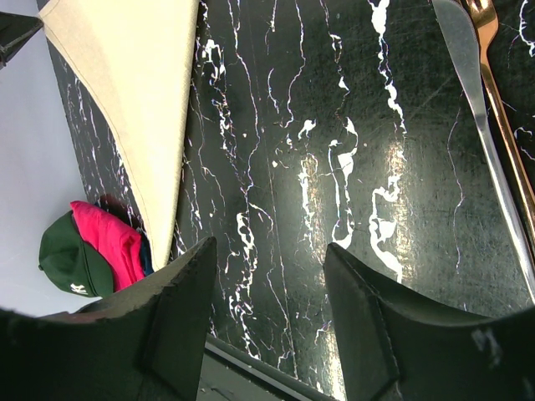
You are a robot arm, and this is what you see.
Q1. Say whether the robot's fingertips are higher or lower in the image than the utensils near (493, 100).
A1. lower

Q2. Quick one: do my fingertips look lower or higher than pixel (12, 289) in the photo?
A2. higher

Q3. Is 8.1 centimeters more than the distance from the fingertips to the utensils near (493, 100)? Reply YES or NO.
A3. NO

